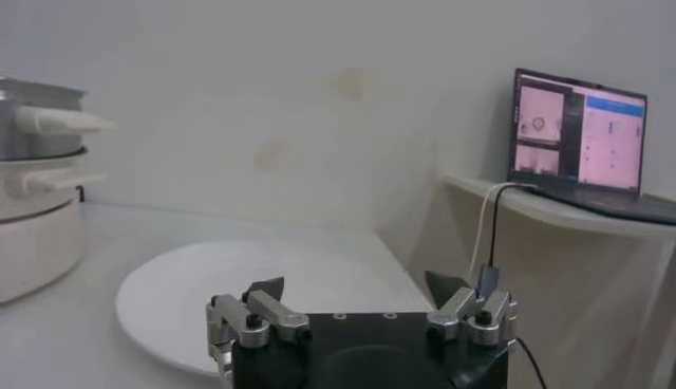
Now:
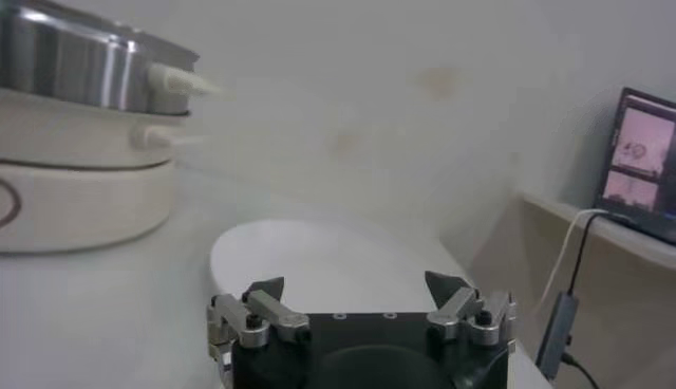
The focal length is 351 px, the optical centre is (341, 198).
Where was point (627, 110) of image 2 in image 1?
[522, 88]
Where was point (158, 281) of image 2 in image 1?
[63, 331]
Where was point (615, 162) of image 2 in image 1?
[519, 136]
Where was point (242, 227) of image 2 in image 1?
[160, 258]
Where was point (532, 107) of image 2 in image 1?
[440, 96]
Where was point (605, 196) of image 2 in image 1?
[517, 168]
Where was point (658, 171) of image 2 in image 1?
[557, 139]
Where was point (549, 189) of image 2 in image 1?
[469, 169]
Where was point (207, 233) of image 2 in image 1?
[125, 270]
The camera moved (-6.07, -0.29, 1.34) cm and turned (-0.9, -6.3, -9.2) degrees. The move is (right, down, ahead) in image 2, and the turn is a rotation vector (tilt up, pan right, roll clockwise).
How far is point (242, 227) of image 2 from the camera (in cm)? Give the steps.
Same point in image 1: (160, 258)
Lens distortion: small
With the camera's turn undone = (160, 258) rotated by (0.9, 6.3, 9.2) degrees = (200, 224)
Disparity in x = 200 - 242 = -42 px
Pixels from centre = 200 - 341 = -141 px
Depth = (focal length · move right - pixels from centre · move ahead) / disparity = (351 · (-6.07) - (-141) · 1.34) / (-42) = (-2130.57 - (-188.94)) / (-42) = -1941.63 / (-42) = 46.2 cm
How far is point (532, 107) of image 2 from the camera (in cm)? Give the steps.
Same point in image 1: (440, 96)
Lens distortion: small
With the camera's turn undone = (440, 96) rotated by (0.9, 6.3, 9.2) degrees = (500, 107)
Disparity in x = 500 - 532 = -32 px
Pixels from centre = 500 - 341 = 159 px
Depth = (focal length · move right - pixels from centre · move ahead) / disparity = (351 · (-6.07) - 159 · 1.34) / (-32) = (-2130.57 - 213.06) / (-32) = -2343.63 / (-32) = 73.2 cm
